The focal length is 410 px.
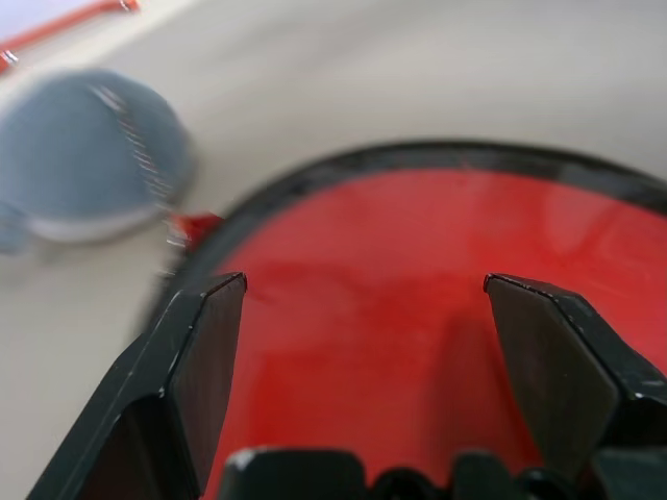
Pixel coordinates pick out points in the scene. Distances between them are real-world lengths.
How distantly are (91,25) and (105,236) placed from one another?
1.370 ft

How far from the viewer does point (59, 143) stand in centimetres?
16.8

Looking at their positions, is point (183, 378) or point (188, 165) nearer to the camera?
point (183, 378)

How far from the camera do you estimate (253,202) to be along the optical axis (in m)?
0.168

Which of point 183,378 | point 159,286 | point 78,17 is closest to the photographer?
point 183,378

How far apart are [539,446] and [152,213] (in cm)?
17.4

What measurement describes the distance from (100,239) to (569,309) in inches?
7.53

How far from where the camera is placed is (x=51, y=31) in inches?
18.35

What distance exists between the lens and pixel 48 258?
19.5 cm

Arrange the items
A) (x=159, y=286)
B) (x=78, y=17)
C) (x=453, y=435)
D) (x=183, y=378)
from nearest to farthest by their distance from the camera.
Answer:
(x=183, y=378)
(x=453, y=435)
(x=159, y=286)
(x=78, y=17)

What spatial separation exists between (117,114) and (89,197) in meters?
0.038

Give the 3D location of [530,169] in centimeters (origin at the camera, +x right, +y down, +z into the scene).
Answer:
(7.3, -3.0, 15.2)

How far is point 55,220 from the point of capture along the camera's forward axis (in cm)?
17.4

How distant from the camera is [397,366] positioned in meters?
0.104

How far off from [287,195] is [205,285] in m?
0.088

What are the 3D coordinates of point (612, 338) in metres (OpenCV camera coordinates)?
(0.045, 0.014, 0.066)

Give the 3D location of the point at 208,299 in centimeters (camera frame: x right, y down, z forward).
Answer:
(-2.3, 0.9, 7.6)

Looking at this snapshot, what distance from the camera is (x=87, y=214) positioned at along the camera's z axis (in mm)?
177

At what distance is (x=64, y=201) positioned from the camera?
17.2 centimetres

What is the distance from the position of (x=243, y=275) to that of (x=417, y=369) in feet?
0.161

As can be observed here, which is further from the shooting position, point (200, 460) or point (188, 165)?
point (188, 165)

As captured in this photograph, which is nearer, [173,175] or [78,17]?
[173,175]

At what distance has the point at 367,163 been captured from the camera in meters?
0.173
